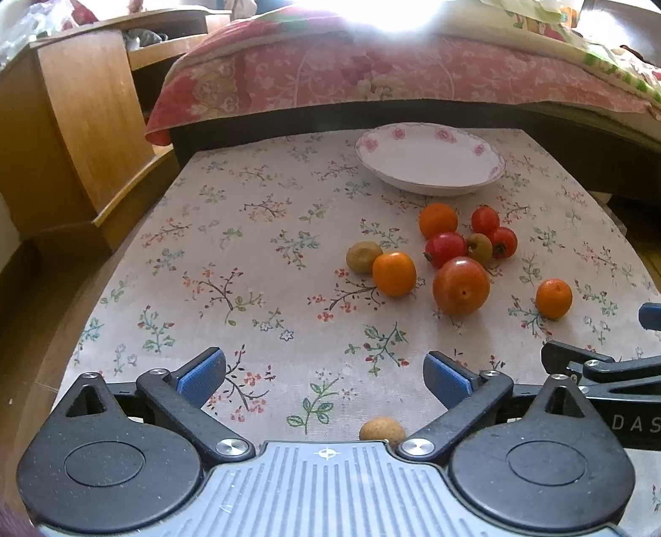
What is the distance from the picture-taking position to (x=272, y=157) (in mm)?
429

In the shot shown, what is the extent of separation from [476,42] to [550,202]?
0.303 m

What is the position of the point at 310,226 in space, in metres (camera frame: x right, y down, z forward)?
(-0.019, -0.041, 0.307)

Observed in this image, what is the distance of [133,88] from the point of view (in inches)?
27.84

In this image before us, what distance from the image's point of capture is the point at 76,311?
0.588 m

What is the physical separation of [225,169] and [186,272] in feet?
0.672

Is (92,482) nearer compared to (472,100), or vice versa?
(92,482)

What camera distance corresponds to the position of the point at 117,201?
717 millimetres

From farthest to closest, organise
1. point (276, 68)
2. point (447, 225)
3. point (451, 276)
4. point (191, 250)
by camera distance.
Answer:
point (276, 68) > point (191, 250) > point (447, 225) > point (451, 276)

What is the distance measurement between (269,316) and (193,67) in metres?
0.446

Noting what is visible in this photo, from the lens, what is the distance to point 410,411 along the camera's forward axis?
0.569 feet

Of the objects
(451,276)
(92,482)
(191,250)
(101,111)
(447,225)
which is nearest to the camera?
(92,482)

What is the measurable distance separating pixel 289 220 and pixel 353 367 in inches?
6.86

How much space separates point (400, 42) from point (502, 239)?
35.5 cm

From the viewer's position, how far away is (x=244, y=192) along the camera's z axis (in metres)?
0.365

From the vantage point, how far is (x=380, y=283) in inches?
9.00

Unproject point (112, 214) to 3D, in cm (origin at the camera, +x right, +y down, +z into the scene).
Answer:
(-59.5, -15.4, 70.9)

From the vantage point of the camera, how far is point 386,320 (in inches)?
8.81

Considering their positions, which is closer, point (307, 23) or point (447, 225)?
point (447, 225)

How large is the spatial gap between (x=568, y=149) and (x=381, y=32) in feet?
1.362

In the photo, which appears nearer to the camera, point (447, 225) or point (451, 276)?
point (451, 276)

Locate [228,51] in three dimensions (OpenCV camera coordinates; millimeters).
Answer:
(-159, -347, 396)

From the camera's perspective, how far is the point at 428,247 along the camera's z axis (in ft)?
0.818
